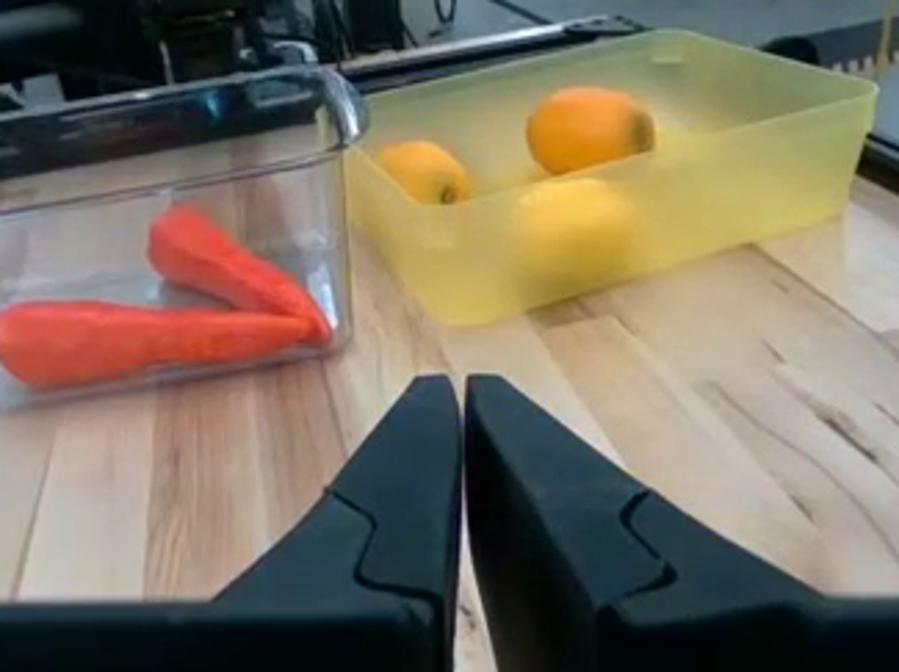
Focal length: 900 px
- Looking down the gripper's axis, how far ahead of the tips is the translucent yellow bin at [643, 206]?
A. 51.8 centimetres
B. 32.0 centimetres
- B
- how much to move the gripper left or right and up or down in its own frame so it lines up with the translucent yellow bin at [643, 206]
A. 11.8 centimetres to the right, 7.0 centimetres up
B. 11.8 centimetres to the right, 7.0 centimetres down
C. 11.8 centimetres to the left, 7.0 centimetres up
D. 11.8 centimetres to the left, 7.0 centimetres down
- B
